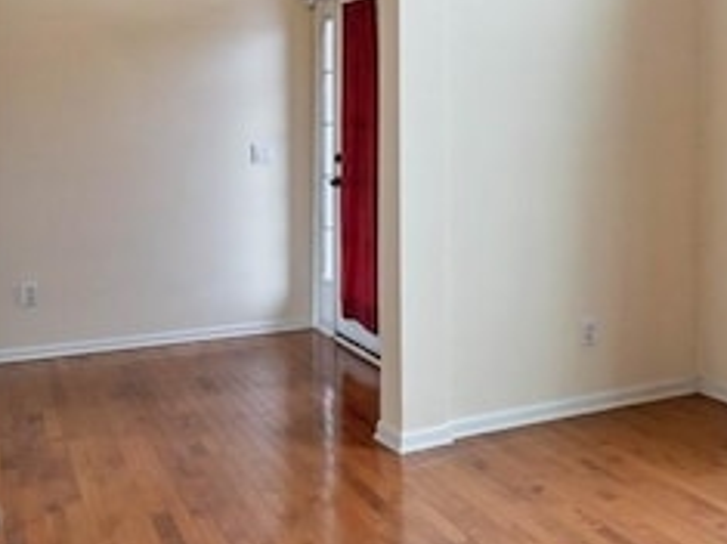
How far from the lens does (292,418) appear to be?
14.8ft

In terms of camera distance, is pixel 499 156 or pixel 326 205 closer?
pixel 499 156

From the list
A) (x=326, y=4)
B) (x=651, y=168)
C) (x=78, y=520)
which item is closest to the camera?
(x=78, y=520)

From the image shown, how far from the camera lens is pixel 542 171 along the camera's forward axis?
13.7ft

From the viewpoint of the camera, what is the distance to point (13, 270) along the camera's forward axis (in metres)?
5.87

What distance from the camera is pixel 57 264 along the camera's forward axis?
594 cm

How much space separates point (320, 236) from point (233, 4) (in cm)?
159

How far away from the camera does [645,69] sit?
425 centimetres

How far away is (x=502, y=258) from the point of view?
4.16 m

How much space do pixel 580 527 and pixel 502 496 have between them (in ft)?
1.23

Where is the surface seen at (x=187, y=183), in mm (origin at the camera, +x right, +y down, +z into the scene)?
(-1046, -578, 6111)

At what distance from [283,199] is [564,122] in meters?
2.58

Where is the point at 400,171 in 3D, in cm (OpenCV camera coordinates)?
(17, -42, 389)

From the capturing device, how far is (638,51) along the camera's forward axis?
4.23 metres

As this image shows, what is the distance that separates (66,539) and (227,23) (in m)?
3.60

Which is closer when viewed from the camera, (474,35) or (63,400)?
(474,35)

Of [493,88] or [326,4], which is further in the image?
[326,4]

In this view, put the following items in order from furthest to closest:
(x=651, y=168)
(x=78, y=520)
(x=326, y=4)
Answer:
1. (x=326, y=4)
2. (x=651, y=168)
3. (x=78, y=520)

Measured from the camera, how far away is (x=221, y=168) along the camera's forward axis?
6.17 m

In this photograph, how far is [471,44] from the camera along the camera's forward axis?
396cm

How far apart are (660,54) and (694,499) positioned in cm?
211

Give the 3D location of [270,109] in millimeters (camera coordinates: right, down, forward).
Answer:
(-572, -1076, 6228)

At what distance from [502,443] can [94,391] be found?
2.22 metres
